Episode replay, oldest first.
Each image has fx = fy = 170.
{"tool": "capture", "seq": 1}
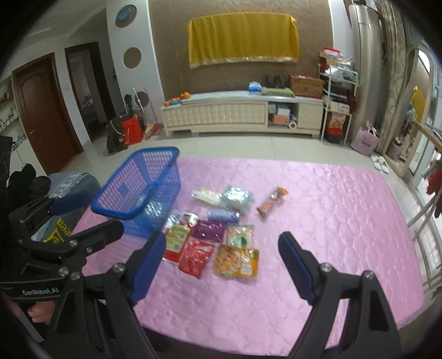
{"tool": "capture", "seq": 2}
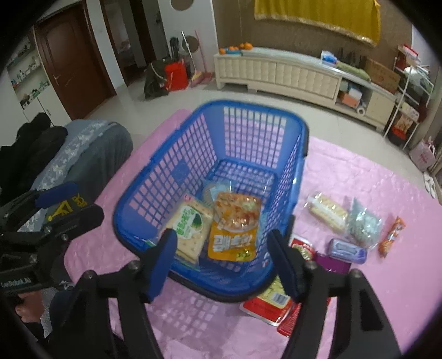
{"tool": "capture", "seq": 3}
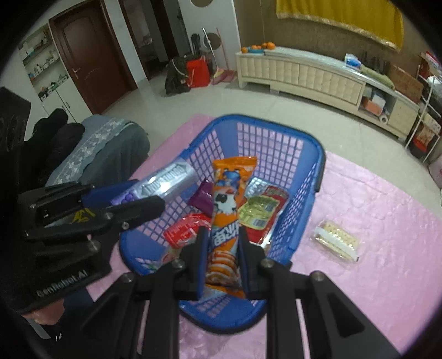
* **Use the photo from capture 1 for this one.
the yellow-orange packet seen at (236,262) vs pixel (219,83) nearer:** the yellow-orange packet seen at (236,262)
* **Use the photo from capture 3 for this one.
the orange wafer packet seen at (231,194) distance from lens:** 4.5 inches
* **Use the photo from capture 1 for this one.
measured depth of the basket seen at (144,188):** 21.0 inches
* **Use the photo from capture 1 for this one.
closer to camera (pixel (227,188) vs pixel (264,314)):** pixel (264,314)
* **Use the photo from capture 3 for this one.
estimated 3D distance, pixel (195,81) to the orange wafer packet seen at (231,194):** 73.2 inches
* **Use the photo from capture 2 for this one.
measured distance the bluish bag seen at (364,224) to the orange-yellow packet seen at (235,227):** 8.7 inches
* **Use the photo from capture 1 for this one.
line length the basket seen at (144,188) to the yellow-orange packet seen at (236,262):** 15.6 inches
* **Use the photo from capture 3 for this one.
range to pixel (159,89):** 72.2 inches
